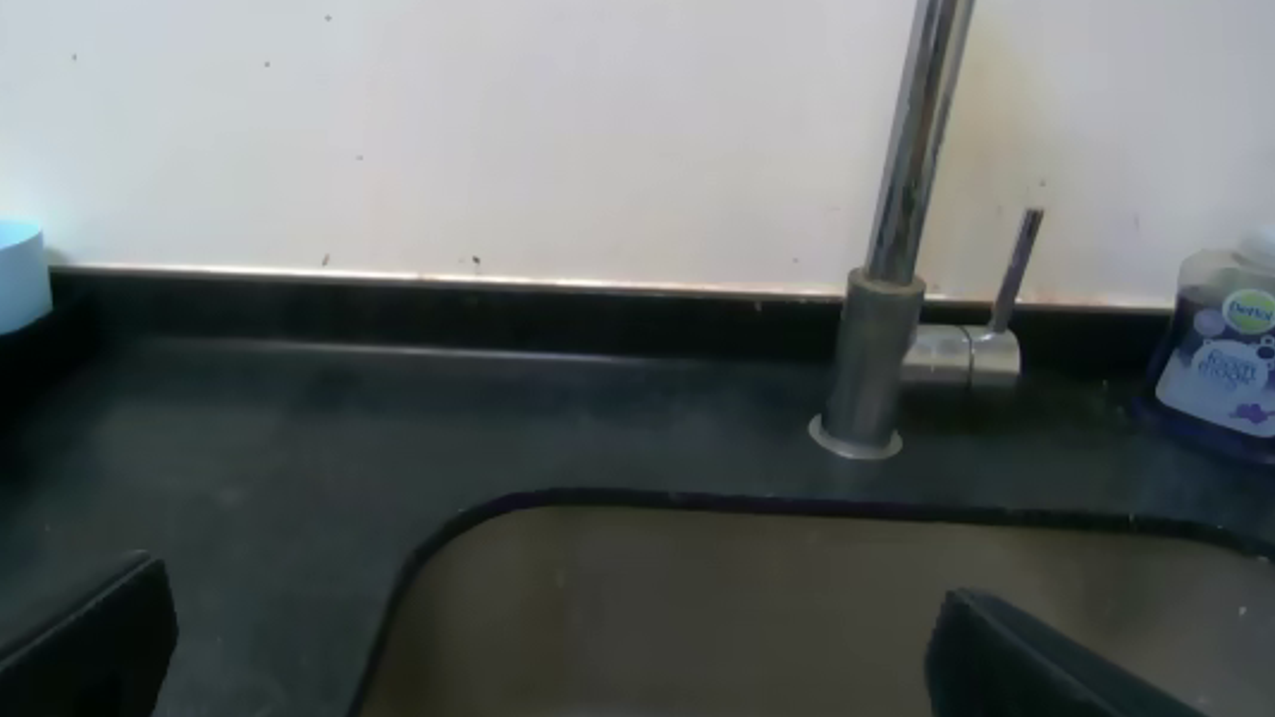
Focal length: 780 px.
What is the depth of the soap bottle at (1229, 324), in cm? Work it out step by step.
Physical size ≈ 11.1 cm
Endpoints: (1229, 252), (1229, 452)
Size in the image = 452 - 252 = 200 px
Distance from the camera = focal length · physical size / size in the image = 780 · 11.1 / 200 = 43.3 cm
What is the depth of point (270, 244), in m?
0.52
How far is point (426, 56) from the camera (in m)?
0.46
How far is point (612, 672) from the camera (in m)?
0.34
